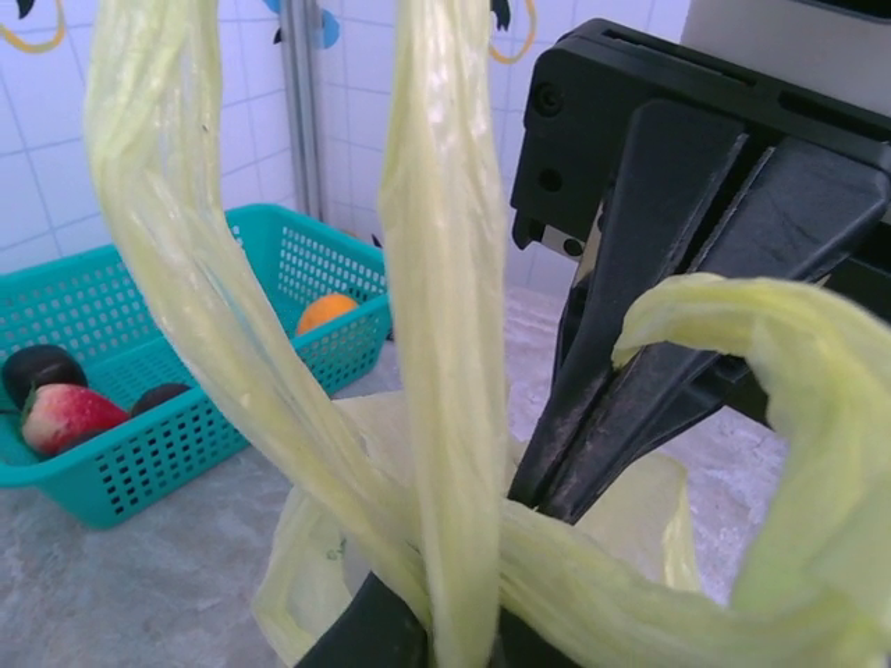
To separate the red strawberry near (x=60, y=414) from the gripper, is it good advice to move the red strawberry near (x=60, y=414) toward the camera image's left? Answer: Yes.
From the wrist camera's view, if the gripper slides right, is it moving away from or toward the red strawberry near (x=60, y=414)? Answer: Away from.
